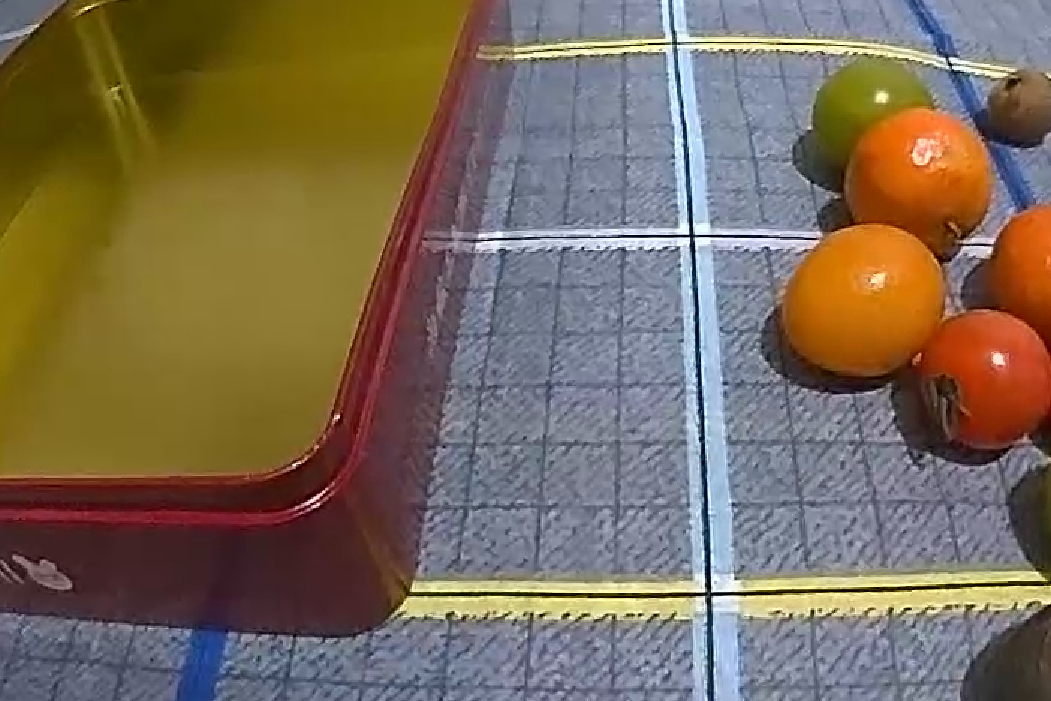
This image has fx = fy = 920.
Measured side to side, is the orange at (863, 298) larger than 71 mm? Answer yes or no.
No.

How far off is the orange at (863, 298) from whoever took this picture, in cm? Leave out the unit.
19

